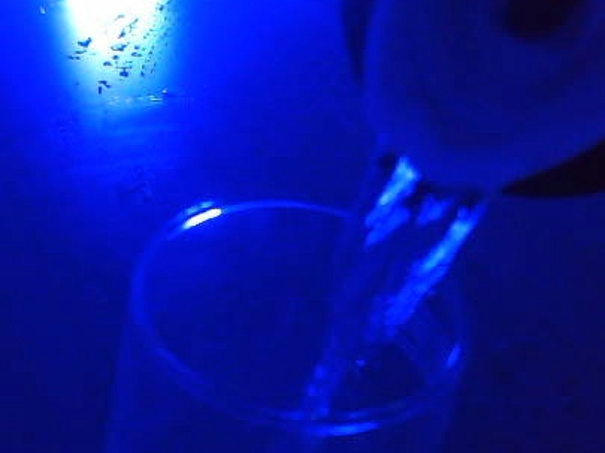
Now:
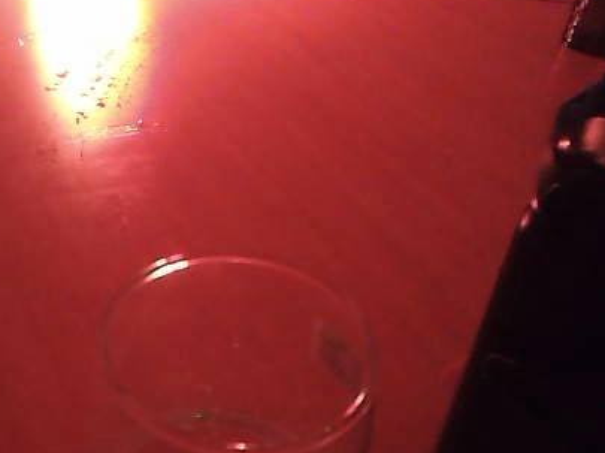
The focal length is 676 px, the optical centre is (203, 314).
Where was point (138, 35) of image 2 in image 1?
[162, 3]
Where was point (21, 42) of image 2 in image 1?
[43, 9]
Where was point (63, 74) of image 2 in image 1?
[86, 42]
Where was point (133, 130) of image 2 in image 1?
[158, 100]
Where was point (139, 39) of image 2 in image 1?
[164, 7]
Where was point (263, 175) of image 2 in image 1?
[295, 146]
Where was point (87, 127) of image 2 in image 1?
[110, 97]
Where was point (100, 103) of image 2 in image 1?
[124, 73]
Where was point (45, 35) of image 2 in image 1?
[68, 2]
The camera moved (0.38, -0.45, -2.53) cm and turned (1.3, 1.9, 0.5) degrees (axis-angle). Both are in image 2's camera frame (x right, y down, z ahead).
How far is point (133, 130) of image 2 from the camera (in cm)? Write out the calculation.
Same point in image 1: (158, 100)
Lens distortion: small
With the camera's turn undone = (158, 100) rotated by (-1.3, -1.9, -0.5) degrees = (134, 117)
Parallax in y = 117 − 130 = -13 px
Pixels from centre = 117 − 314 = -197 px
Depth = (focal length × move down − pixels from centre × move ahead) / parallax = (676 × (-0.45) − (-197) × (-2.53)) / (-13) = (-304.2 − 498.41) / (-13) = -802.61 / (-13) = 61.7 cm
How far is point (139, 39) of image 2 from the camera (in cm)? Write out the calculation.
Same point in image 1: (164, 7)
Lens distortion: small
With the camera's turn undone = (164, 7) rotated by (-1.3, -1.9, -0.5) degrees = (139, 25)
Parallax in y = 25 − 39 = -14 px
Pixels from centre = 25 − 314 = -289 px
Depth = (focal length × move down − pixels from centre × move ahead) / parallax = (676 × (-0.45) − (-289) × (-2.53)) / (-14) = (-304.2 − 731.17) / (-14) = -1035.37 / (-14) = 74.0 cm
